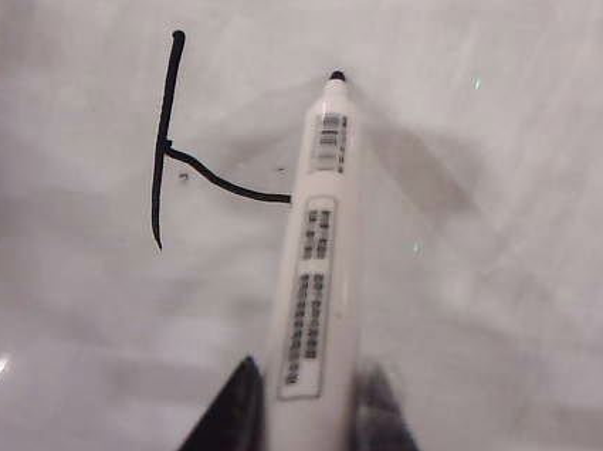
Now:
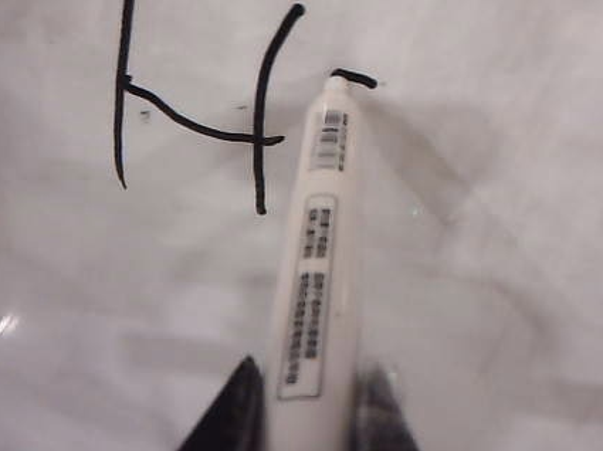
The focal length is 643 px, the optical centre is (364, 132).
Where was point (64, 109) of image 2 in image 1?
[103, 173]
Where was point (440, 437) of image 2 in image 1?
out of view
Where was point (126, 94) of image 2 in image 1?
[166, 157]
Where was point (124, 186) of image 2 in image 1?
[159, 247]
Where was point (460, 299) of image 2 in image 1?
[494, 353]
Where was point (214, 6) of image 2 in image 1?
[257, 74]
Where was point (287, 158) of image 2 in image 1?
hidden
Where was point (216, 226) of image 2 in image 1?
[251, 284]
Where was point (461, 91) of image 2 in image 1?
[496, 152]
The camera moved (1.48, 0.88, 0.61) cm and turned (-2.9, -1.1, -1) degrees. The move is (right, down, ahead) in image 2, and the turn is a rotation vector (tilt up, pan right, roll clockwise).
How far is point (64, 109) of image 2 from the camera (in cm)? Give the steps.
Same point in image 1: (103, 173)
Lens distortion: small
Without the rotation = (103, 173) rotated by (2.9, 1.1, 1) degrees = (117, 136)
Disparity in x = 117 - 64 = 53 px
Pixels from centre = 117 - 364 = -247 px
Depth = (focal length * move right - pixels from centre * move ahead) / disparity = (643 * 1.48 - (-247) * 0.61) / 53 = (951.64 - (-150.67)) / 53 = 1102.31 / 53 = 20.8 cm
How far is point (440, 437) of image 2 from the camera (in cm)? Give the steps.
Same point in image 1: out of view, so can't triangulate
Depth: about 24.3 cm
